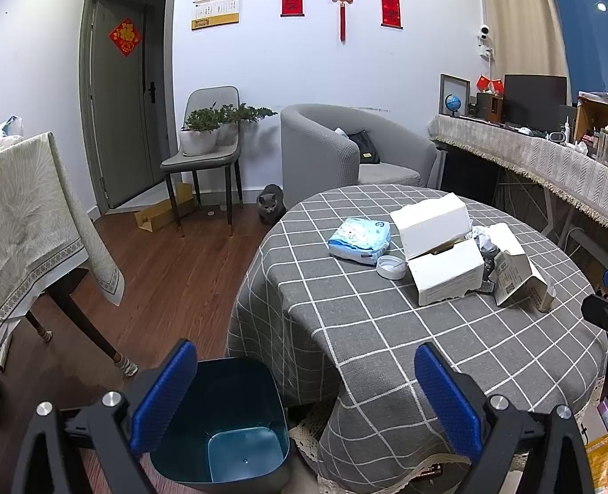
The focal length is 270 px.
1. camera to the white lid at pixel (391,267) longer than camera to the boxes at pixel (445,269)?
Yep
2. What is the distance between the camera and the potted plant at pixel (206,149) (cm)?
136 centimetres
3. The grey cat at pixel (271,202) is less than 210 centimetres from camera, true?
Yep
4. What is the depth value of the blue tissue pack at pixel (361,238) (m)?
0.30 metres
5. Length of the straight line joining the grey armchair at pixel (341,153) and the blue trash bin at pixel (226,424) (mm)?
924 millimetres
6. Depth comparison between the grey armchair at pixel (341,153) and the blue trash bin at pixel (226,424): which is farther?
The grey armchair
